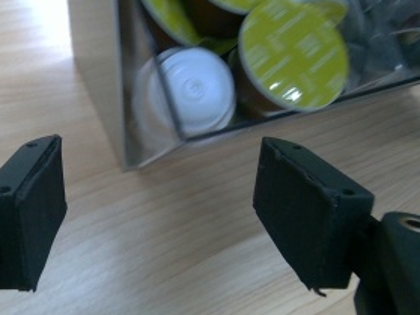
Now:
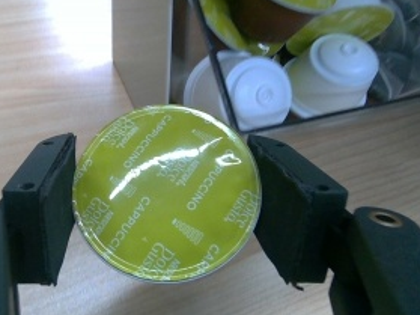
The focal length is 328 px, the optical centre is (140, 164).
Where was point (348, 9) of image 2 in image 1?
[301, 2]
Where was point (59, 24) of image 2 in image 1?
[17, 19]
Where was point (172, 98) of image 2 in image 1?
[127, 94]
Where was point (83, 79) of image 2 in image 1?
[42, 77]
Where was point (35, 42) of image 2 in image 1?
out of view
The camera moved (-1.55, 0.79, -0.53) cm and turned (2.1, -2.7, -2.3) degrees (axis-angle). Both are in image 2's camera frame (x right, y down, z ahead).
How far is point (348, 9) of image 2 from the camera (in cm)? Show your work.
Same point in image 1: (301, 2)
Lens distortion: small
Without the rotation = (301, 2) rotated by (-2.1, 2.7, 2.3) degrees = (324, 20)
Shift in x = 324 - 348 = -24 px
Pixels from centre = 324 - 140 = 184 px
Depth = (focal length × move right - pixels from centre × move ahead) / shift = (328 × (-1.55) - 184 × (-0.53)) / (-24) = (-508.4 - (-97.52)) / (-24) = -410.88 / (-24) = 17.1 cm
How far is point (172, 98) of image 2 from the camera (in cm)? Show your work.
Same point in image 1: (127, 94)
Lens distortion: small
Without the rotation = (127, 94) rotated by (-2.1, 2.7, 2.3) degrees = (145, 106)
Shift in x = 145 - 172 = -27 px
Pixels from centre = 145 - 140 = 5 px
Depth = (focal length × move right - pixels from centre × move ahead) / shift = (328 × (-1.55) - 5 × (-0.53)) / (-27) = (-508.4 - (-2.65)) / (-27) = -505.75 / (-27) = 18.7 cm
